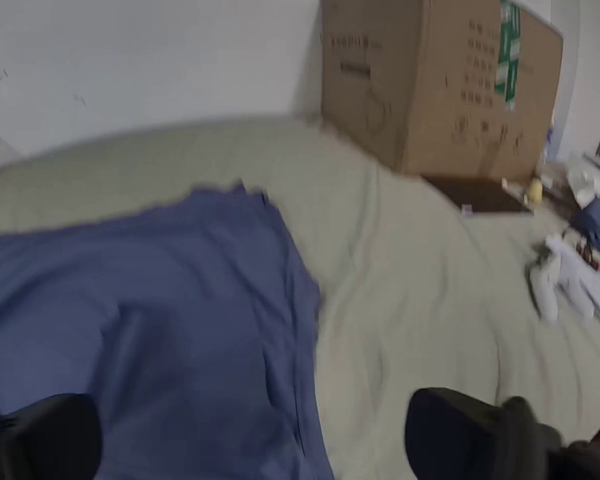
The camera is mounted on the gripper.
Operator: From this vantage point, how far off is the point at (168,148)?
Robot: 72.0 centimetres
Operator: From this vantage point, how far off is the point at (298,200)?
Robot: 49.8 centimetres
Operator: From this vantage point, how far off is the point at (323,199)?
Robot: 50.8 centimetres
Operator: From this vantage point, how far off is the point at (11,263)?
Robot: 31.2 centimetres
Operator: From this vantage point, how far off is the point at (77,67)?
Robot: 72.1 centimetres
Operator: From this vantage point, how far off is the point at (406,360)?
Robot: 26.6 centimetres
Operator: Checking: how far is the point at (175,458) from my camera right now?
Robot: 16.3 centimetres
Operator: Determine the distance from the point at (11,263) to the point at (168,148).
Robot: 51.4 centimetres
